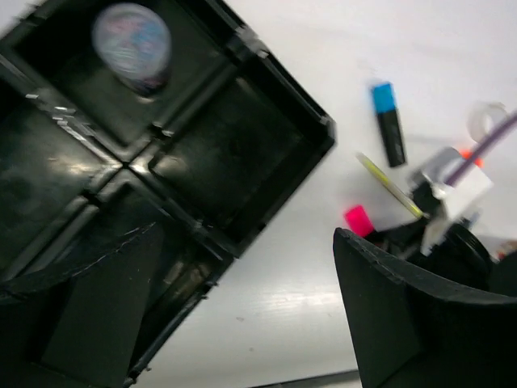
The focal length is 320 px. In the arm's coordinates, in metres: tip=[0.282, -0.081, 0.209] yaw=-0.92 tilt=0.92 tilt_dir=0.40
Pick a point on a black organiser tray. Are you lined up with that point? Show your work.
Black organiser tray: at (203, 161)
Where the gripper would land if lowered vertically: (205, 215)
Gap right in the picture: about 0.009 m
Gap up in the picture: about 0.053 m
Picture right, in the arm's axes = (cos(yaw), sin(yaw)) = (cos(-0.92), sin(-0.92)) = (0.606, -0.796)
Picture up, in the arm's axes = (-sin(yaw), cos(yaw)) = (0.796, 0.606)
Move = gap right * picture right + gap up * picture up = 0.009 * (0.606, -0.796) + 0.053 * (0.796, 0.606) = (0.048, 0.025) m
Target = tip + move = (0.282, -0.081) + (0.048, 0.025) = (0.330, -0.056) m
Distance to move = sqrt(0.048^2 + 0.025^2) = 0.054 m
Lined up (within 0.02 m)? 0.054 >= 0.02, so no
